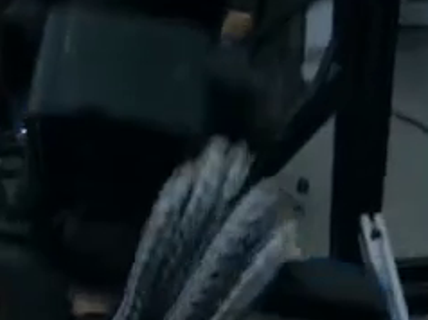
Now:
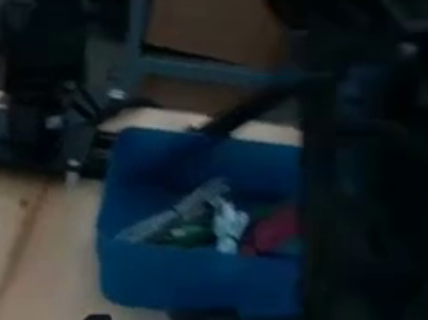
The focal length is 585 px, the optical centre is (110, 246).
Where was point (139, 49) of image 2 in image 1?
hidden
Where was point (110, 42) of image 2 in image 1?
hidden
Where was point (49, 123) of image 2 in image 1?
out of view
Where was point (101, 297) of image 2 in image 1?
out of view
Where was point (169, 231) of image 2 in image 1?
out of view
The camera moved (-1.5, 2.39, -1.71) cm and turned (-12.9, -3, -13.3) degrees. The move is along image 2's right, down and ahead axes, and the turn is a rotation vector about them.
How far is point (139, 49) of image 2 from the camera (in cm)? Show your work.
Same point in image 1: hidden, so can't triangulate
Depth: about 211.6 cm
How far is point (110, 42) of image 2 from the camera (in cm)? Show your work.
Same point in image 1: hidden, so can't triangulate
Depth: about 254.0 cm
